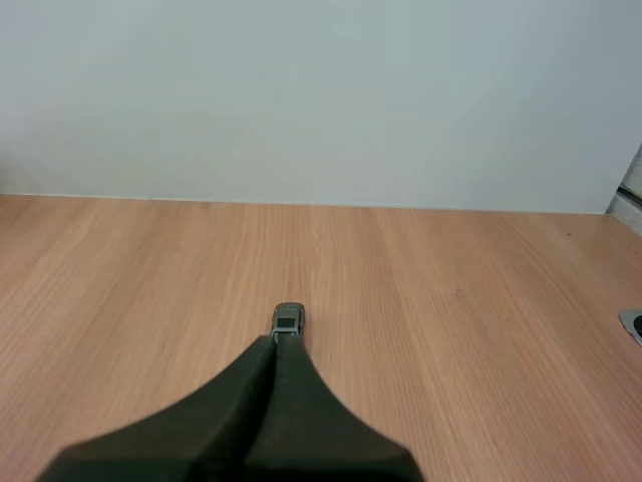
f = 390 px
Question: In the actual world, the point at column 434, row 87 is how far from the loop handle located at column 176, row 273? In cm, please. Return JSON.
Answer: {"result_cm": null}

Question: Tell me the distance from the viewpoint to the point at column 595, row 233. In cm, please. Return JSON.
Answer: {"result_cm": 49.8}

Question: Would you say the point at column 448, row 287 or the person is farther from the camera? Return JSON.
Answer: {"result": null}

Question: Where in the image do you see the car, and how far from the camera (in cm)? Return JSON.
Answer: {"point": [288, 319], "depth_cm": 30.8}

